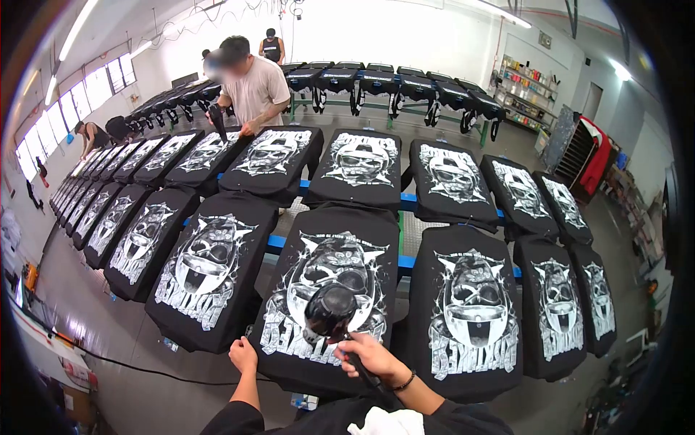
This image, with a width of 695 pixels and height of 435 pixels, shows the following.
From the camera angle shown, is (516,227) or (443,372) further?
(516,227)

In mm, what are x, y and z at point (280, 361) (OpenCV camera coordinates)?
(-173, 411, 529)

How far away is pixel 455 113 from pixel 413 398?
3075 mm

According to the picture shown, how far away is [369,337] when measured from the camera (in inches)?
14.19

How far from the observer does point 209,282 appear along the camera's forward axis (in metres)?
0.678

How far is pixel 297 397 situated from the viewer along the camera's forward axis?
46.1cm

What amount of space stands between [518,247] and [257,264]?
115.0 centimetres

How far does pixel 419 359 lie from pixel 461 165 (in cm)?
104.0

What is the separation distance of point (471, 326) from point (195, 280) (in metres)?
0.978

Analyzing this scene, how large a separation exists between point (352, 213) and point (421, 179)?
16.73 inches

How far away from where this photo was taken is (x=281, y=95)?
1.243m

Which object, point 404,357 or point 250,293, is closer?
point 404,357

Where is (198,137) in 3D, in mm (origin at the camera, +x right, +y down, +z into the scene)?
(-1140, -641, 1433)

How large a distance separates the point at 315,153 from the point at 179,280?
103.7 centimetres

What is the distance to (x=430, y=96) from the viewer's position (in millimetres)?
2295

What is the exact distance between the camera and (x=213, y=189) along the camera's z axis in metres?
1.029

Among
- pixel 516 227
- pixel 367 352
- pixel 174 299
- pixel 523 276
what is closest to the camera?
pixel 367 352

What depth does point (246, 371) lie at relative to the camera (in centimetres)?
44.1

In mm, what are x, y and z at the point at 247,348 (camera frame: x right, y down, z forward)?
(-266, 371, 516)

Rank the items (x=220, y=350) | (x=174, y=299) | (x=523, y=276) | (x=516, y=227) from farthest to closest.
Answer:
(x=516, y=227) > (x=523, y=276) > (x=174, y=299) > (x=220, y=350)

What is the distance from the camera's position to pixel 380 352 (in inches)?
12.72

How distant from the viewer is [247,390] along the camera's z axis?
1.237 feet
